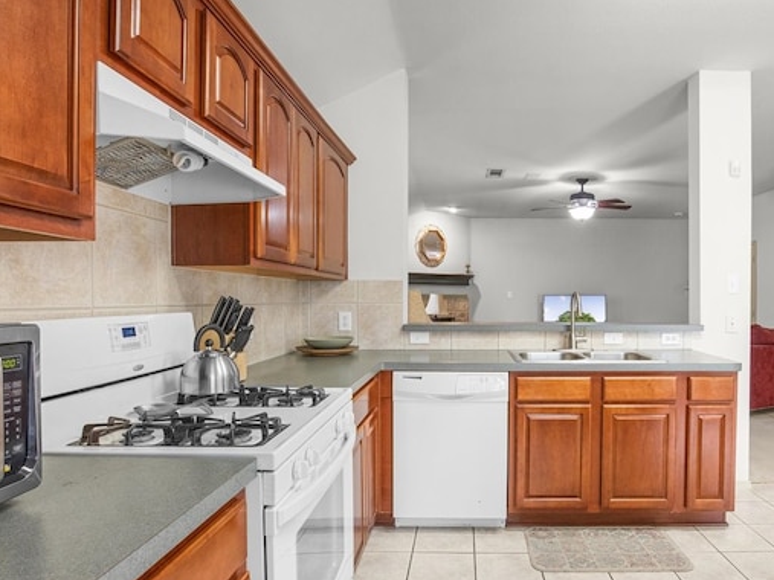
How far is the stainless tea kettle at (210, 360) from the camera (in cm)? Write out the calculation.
Opposite edges: (216, 331), (215, 396)
True span parallel to the image plane ≈ 19.6 cm
Span in the image = √((216 - 215)² + (396 - 331)²) = 65 px
Focal length ≈ 540 px
Depth = focal length × true span / span in the image = 540 × 19.6 / 65 = 162.8 cm
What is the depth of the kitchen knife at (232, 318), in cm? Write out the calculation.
Opposite edges: (238, 300), (226, 335)
True span parallel to the image plane ≈ 13.6 cm
Span in the image = √((238 - 226)² + (335 - 300)²) = 37 px
Depth = focal length × true span / span in the image = 540 × 13.6 / 37 = 198.5 cm
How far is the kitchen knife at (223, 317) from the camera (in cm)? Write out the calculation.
Opposite edges: (230, 296), (225, 332)
True span parallel to the image plane ≈ 13.2 cm
Span in the image = √((230 - 225)² + (332 - 296)²) = 36 px
Depth = focal length × true span / span in the image = 540 × 13.2 / 36 = 198.0 cm
